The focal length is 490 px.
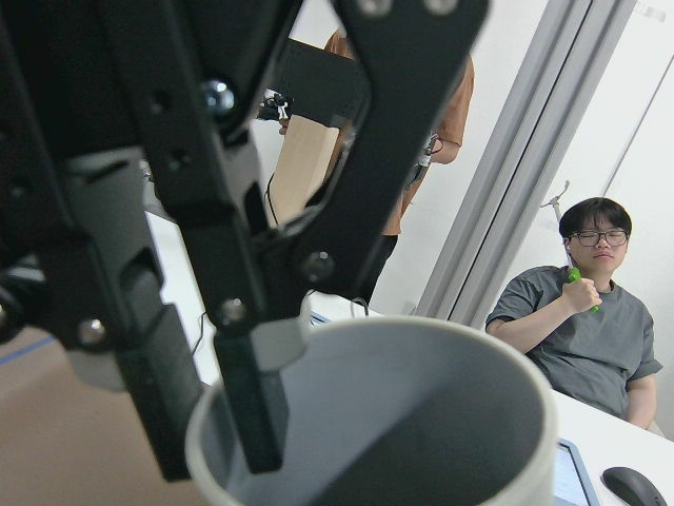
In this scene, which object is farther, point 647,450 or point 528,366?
point 647,450

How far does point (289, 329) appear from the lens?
3.94 inches

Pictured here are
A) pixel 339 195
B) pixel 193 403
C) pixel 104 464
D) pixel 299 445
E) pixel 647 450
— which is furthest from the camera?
pixel 647 450

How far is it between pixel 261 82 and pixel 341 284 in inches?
1.51

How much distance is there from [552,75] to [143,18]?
391mm

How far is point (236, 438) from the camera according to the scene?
0.121 metres

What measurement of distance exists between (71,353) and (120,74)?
5.4 centimetres

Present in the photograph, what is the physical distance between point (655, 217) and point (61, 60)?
2.497 meters

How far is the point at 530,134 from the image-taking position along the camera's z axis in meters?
0.402

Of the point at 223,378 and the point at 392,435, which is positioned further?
the point at 392,435

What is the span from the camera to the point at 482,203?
1.387 ft

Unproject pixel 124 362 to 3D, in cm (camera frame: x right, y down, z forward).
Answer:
(-4.2, 2.2, 9.5)

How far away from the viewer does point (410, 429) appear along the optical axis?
156mm

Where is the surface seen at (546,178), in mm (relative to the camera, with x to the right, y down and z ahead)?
(173, -60, 405)

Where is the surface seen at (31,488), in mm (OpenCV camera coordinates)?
(-243, 188, 383)

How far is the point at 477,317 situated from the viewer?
0.443 meters

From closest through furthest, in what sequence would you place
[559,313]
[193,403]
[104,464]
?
[193,403], [104,464], [559,313]

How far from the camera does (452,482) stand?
150 mm

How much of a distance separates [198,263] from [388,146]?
40 millimetres

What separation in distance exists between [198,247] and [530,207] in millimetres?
378

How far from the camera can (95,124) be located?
8.0 cm

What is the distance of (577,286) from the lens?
139.1 cm

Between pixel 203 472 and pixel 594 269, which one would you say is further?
pixel 594 269
